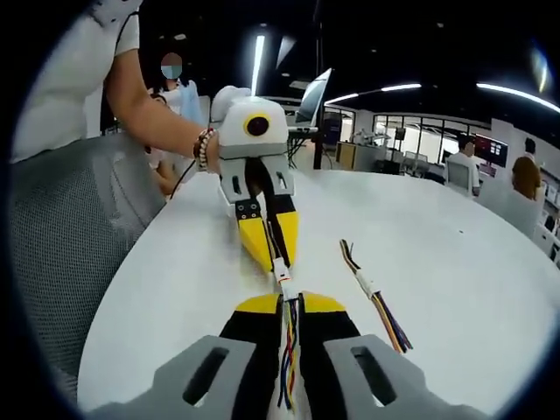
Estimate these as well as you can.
1. Which one is closer up, the spot at column 318, row 269 or the spot at column 410, row 137?
It's the spot at column 318, row 269.
2. How far does the spot at column 229, row 211 lie from the point of view of this shot? A rough figure will do.
Maybe 0.17 metres.
3. Depth to the spot at column 201, row 180, please. A rough figure will do.
Depth: 0.47 metres.
4. What's the distance from my viewpoint to the spot at column 145, row 115? A rough figure will do.
Roughly 0.23 metres from the viewpoint.
5. The spot at column 364, row 116 or the spot at column 438, row 249, which one's closer?
The spot at column 438, row 249 is closer.
